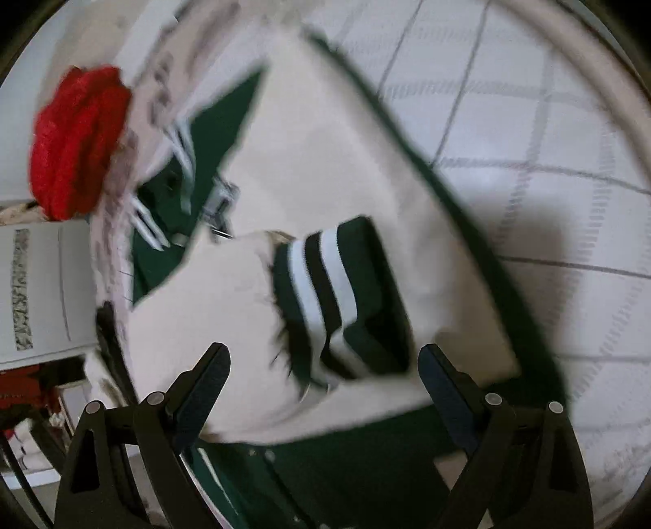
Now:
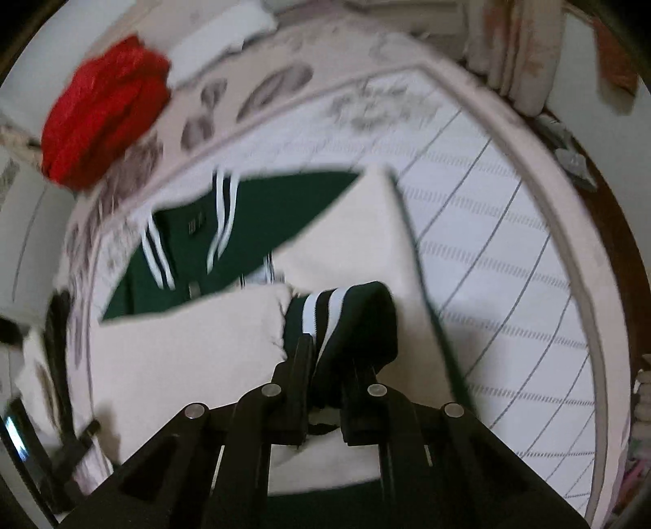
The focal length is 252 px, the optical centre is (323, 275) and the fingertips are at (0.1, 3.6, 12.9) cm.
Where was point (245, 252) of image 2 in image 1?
[208, 180]
